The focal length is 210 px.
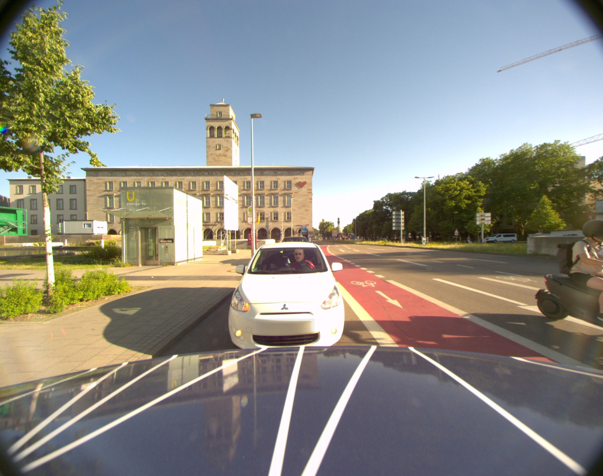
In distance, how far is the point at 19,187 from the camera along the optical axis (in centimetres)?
5800

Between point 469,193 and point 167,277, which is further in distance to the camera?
point 469,193

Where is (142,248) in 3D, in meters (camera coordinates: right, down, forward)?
(-8.77, 0.42, 11.56)

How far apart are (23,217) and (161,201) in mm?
67087

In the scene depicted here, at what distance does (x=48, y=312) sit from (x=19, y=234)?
69.2 meters

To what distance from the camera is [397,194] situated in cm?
7463

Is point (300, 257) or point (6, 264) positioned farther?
point (6, 264)

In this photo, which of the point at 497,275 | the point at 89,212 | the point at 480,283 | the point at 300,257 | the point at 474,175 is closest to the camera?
the point at 300,257

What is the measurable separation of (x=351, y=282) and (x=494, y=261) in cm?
966

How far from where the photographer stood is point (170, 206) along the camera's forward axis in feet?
36.9

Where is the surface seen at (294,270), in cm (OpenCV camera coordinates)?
(-17, 65, 451)

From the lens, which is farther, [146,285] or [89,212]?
[89,212]

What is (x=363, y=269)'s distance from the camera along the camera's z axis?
10764 millimetres

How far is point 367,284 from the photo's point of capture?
24.3 ft

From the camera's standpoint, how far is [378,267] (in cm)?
1107

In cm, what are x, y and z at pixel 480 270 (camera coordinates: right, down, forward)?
(781, 134, 928)

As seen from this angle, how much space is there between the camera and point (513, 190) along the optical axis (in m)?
51.4

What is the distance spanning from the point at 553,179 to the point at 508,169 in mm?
10306

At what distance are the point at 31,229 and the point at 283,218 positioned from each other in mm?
69356

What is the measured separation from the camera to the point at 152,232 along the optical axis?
13.9 metres

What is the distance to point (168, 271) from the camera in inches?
410

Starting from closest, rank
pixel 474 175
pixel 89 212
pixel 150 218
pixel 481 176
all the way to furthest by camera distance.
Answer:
pixel 150 218 < pixel 89 212 < pixel 481 176 < pixel 474 175

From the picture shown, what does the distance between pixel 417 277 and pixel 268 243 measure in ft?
77.3
